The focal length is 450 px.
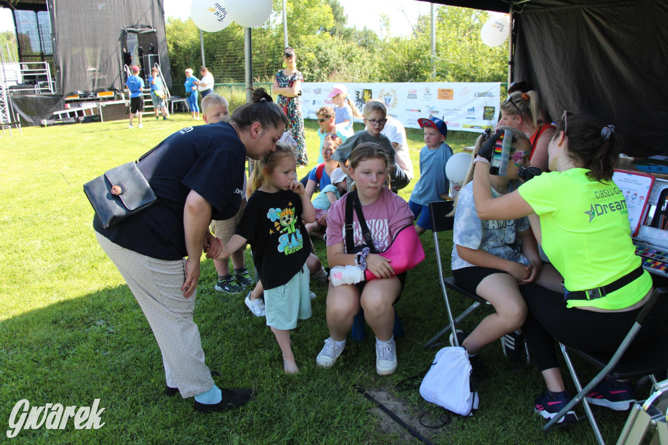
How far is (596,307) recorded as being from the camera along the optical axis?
6.58ft

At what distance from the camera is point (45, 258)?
466cm

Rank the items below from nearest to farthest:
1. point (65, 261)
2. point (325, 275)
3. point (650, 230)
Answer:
point (650, 230)
point (325, 275)
point (65, 261)

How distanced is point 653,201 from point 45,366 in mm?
3883

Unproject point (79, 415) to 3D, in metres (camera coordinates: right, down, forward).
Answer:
(-1.40, 1.06, 2.45)

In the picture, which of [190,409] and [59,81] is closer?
[190,409]

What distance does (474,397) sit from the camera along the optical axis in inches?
93.0

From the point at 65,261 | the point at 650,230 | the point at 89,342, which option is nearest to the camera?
the point at 650,230

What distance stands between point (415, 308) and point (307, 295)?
104cm

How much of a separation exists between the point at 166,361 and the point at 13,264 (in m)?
3.20

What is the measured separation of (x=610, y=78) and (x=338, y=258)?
175 inches

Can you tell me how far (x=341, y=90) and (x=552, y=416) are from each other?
4.91 m

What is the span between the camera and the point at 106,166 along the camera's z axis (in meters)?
8.85

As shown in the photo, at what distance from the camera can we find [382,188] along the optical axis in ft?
9.52

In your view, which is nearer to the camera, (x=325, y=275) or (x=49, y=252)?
(x=325, y=275)

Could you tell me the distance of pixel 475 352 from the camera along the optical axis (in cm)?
252

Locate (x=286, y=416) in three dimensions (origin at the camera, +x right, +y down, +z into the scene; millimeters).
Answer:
(-258, 1044, 2402)

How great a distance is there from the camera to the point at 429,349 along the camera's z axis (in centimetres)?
297

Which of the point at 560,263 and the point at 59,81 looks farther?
the point at 59,81

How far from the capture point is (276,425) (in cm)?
234

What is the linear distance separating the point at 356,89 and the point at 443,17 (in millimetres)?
11808

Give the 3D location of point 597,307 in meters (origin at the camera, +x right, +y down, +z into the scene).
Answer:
(1.18, 0.38, 2.00)

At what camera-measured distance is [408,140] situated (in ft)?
34.9
